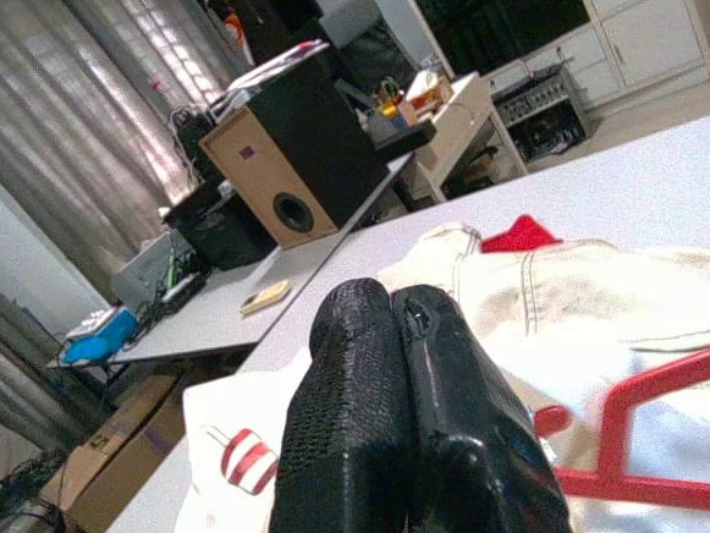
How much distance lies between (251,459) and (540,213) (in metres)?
0.516

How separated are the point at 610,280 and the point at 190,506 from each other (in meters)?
0.335

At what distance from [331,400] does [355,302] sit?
0.022m

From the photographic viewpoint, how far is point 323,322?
8.5 centimetres

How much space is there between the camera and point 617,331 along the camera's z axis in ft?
1.139

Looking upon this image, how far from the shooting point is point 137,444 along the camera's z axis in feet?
4.341

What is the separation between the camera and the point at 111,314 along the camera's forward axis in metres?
1.483

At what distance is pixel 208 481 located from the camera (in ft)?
1.052

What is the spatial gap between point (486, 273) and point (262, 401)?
0.230m

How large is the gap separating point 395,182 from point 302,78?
0.366 m

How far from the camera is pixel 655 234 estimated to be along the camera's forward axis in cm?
51.0

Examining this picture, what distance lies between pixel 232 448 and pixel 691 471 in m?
0.264

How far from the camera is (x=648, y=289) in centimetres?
35.4

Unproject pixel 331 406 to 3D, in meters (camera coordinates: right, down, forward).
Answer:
(-0.003, 0.018, 0.063)

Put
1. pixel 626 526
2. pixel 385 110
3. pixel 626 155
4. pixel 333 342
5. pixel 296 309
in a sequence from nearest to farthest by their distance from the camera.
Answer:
pixel 333 342 → pixel 626 526 → pixel 626 155 → pixel 296 309 → pixel 385 110

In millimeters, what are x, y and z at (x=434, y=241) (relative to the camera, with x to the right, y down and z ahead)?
(105, -33, 662)

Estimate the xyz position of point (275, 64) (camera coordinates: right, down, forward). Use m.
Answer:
(-0.177, -0.450, 1.097)

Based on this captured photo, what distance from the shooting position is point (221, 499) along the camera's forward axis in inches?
12.01

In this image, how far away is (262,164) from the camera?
1112mm

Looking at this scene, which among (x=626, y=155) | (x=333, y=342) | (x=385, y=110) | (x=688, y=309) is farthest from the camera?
(x=385, y=110)

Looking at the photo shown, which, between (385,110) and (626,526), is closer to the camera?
(626,526)

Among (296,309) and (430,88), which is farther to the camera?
(430,88)

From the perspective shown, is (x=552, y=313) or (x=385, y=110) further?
(x=385, y=110)
